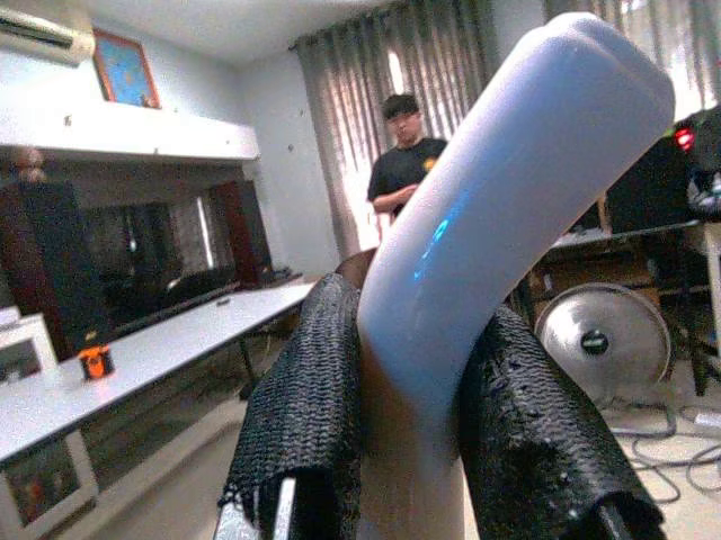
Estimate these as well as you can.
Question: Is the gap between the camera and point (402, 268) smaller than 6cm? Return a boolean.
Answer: false

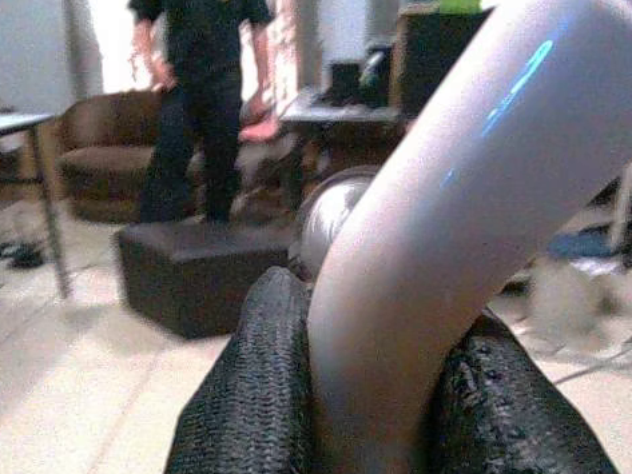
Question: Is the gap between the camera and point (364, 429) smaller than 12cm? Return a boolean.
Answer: true

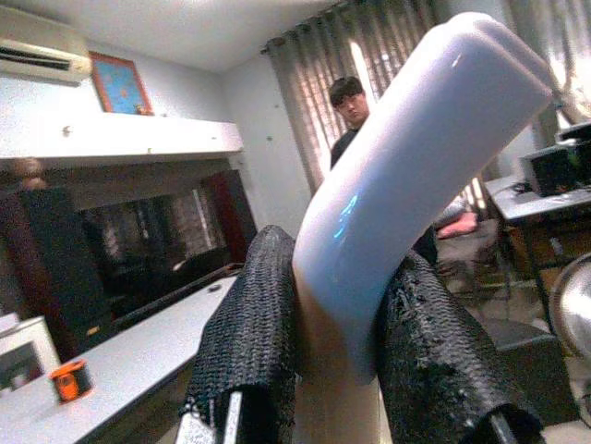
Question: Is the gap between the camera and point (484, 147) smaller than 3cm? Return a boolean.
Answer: false

